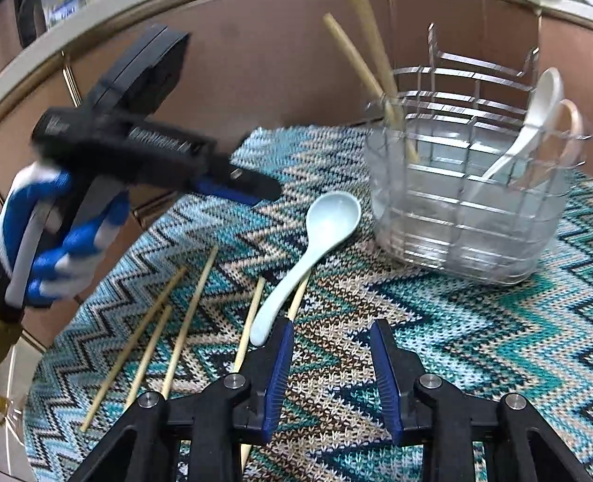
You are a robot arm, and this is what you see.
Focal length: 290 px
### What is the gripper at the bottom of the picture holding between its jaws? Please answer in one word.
Nothing

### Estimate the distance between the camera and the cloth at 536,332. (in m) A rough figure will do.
roughly 0.15m

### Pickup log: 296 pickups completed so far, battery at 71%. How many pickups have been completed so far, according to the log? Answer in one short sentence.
The log says 296 pickups have been completed so far.

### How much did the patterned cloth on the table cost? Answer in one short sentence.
I can't tell what the cloth cost from a photo.

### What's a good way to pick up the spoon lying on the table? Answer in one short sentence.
Grip it gently around the middle of its handle and lift it straight up.

